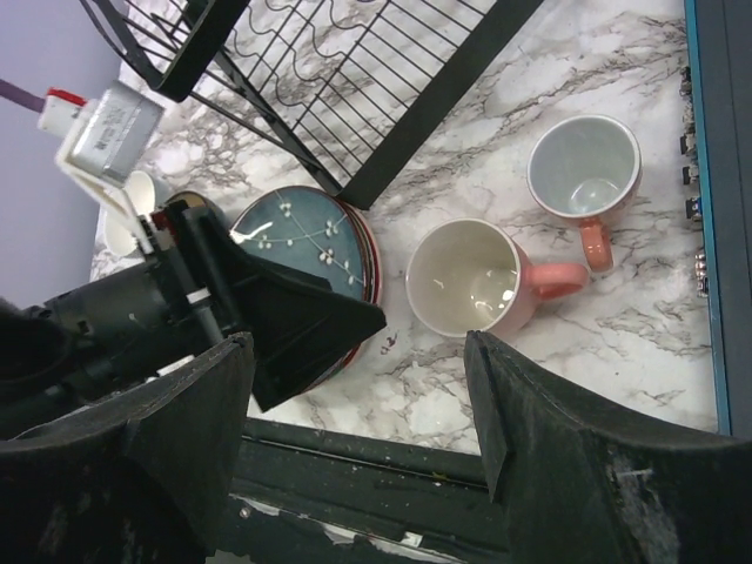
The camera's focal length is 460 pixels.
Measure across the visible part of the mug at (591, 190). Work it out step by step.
True size ≈ 6.7 cm
Edges: (528, 170), (629, 203)
Apparent size = √((629 − 528)² + (203 − 170)²) = 106 px
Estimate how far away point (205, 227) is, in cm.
20.1
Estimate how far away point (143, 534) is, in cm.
8.0
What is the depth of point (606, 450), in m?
0.061
